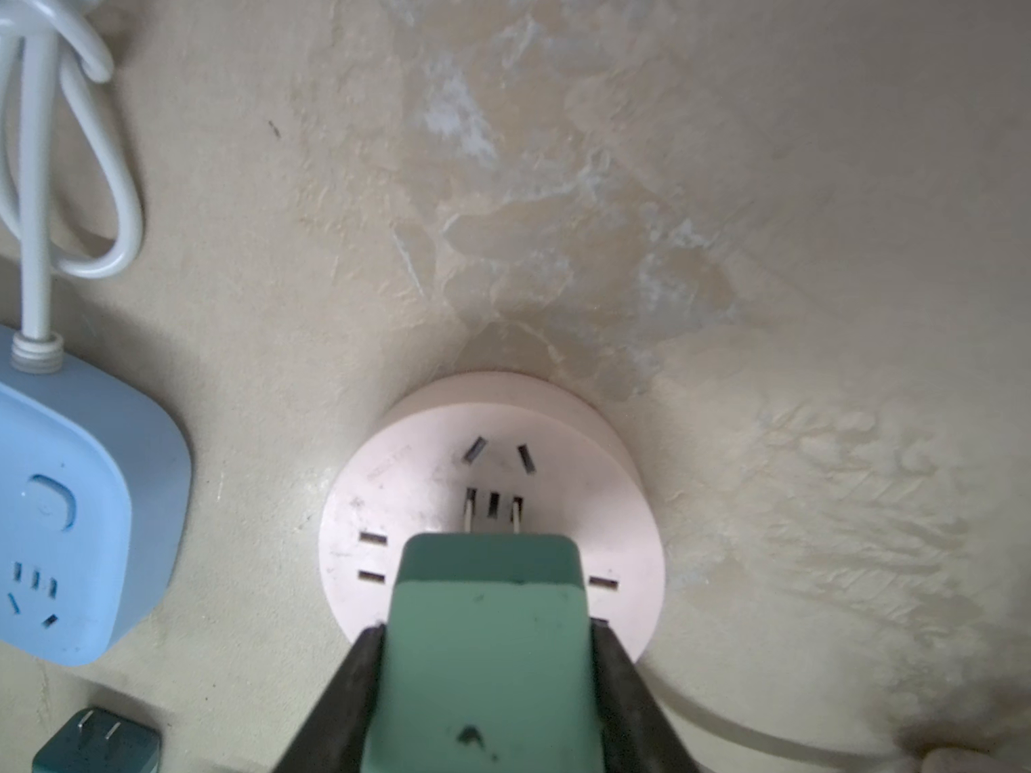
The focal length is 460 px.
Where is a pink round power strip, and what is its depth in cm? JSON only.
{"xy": [622, 521], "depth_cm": 12.4}
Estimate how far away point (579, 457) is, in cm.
12.0
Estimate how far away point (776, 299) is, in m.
0.127
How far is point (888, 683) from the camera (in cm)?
15.8
